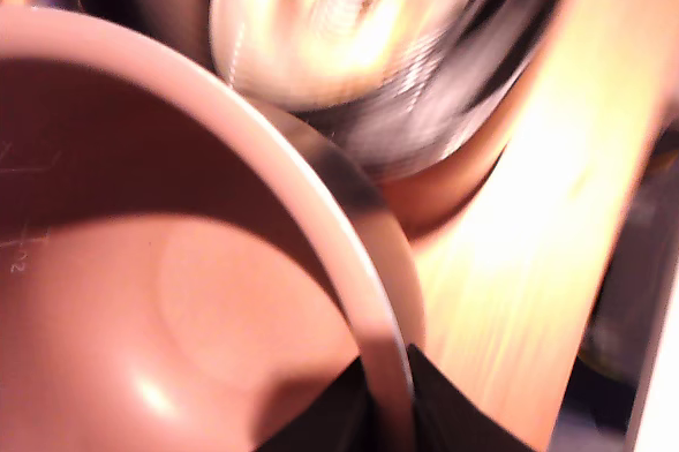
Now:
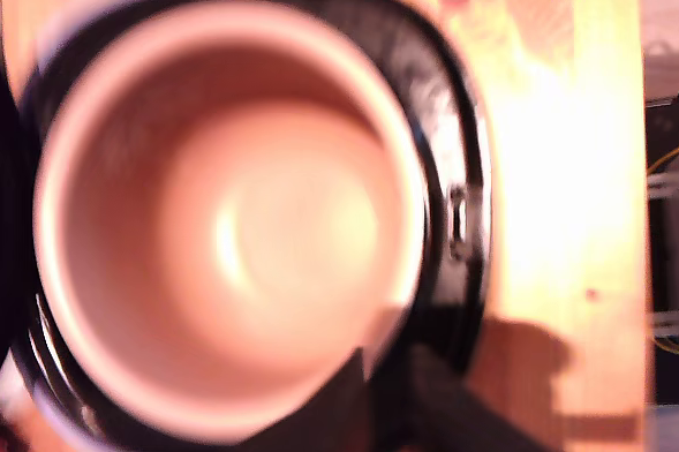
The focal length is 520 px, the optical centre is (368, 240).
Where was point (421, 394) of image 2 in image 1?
on the gripper
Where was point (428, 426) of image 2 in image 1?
on the gripper
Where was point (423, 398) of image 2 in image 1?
on the gripper
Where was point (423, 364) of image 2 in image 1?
on the gripper
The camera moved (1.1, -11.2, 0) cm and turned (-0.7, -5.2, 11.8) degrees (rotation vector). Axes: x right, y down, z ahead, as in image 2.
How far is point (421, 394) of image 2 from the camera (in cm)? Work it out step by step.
Same point in image 1: it moves with the camera, so can't triangulate
Depth by eye ≈ 10.6 cm
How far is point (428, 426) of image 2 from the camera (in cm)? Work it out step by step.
Same point in image 1: it moves with the camera, so can't triangulate
Depth by eye ≈ 10.4 cm
